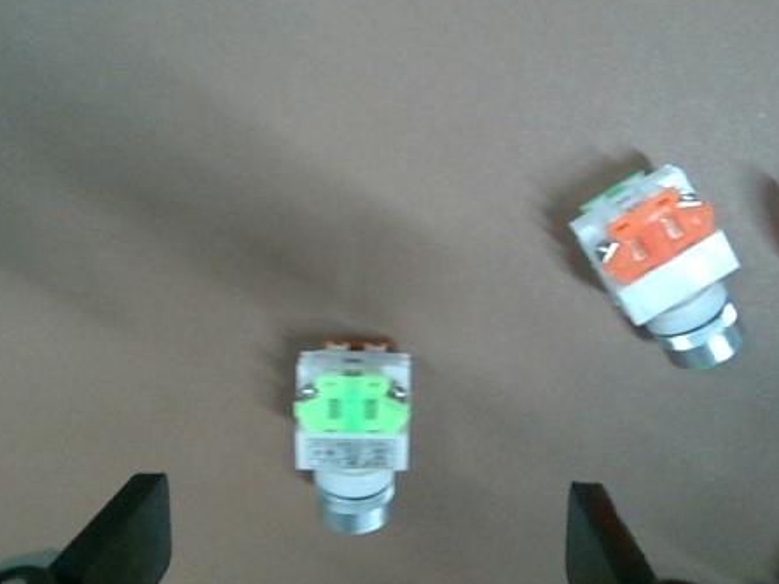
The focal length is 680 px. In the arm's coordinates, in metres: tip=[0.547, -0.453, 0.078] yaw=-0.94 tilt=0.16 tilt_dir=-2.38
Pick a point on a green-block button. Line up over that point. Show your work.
Green-block button: at (351, 424)
Where the gripper would land: (376, 419)
Gap right in the picture ≈ -0.008 m
Gap up in the picture ≈ -0.002 m
Picture right, in the arm's axes = (cos(yaw), sin(yaw)) = (cos(-0.94), sin(-0.94)) = (0.590, -0.808)
Picture up, in the arm's axes = (-sin(yaw), cos(yaw)) = (0.808, 0.590)
Move = gap right × picture right + gap up × picture up = -0.008 × (0.590, -0.808) + (-0.002) × (0.808, 0.590) = (-0.006, 0.005) m
New position = tip + move = (0.547, -0.453) + (-0.006, 0.005) = (0.541, -0.448) m
Distance to move = √((-0.006)² + 0.005²) = 0.008 m
Lined up to begin with (within 0.02 m)? 0.008 < 0.02, so yes
